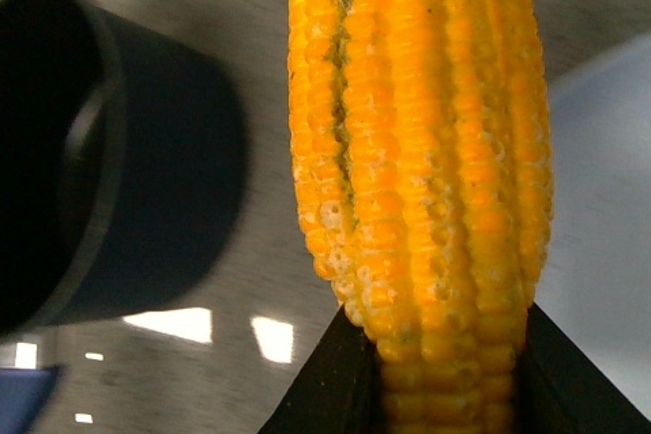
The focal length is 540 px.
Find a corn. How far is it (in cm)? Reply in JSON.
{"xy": [421, 129], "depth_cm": 7.6}
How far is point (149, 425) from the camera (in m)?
0.299
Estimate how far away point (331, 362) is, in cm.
7.4
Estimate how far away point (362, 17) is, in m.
0.080
